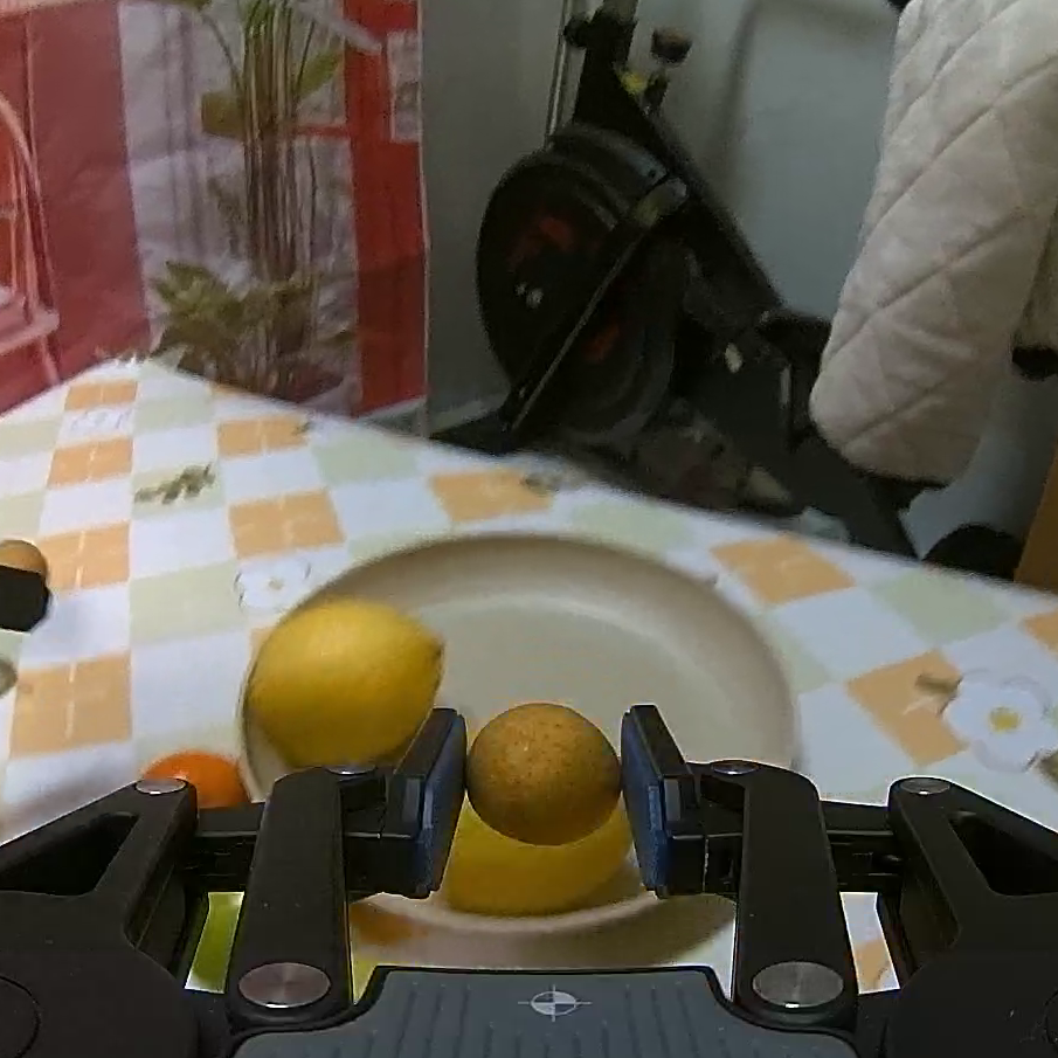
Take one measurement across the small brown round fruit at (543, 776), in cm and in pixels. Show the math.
Physical span ~ 2.3 cm
Edge pixels: (543, 704), (543, 845)
Apparent span = 845 - 704 = 141 px
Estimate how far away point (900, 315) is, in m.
0.668
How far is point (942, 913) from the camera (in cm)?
6.5
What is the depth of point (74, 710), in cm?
31.6
